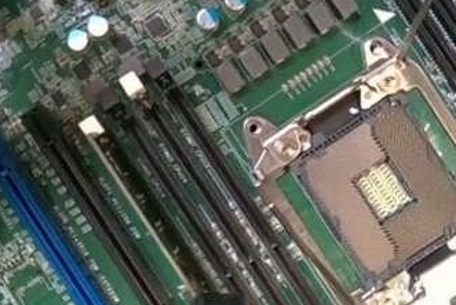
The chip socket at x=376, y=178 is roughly 49 mm across.
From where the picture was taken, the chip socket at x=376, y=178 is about 209 mm away.
